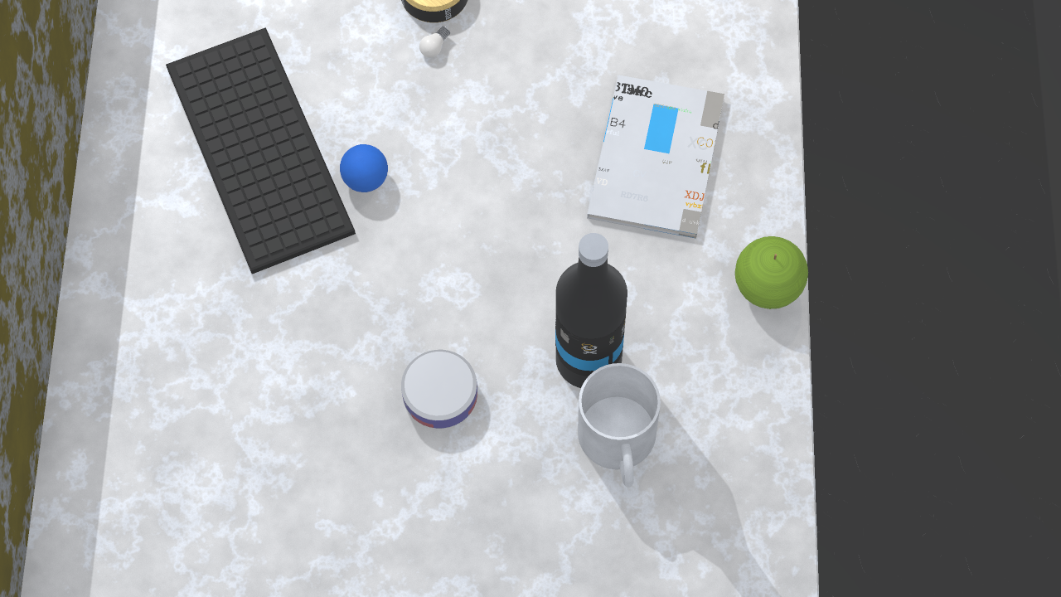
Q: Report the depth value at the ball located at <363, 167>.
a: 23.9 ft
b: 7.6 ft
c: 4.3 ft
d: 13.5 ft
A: b
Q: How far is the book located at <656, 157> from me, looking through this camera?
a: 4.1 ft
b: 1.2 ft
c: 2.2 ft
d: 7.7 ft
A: d
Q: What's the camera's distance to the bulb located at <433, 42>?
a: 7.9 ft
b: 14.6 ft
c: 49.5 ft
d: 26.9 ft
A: a
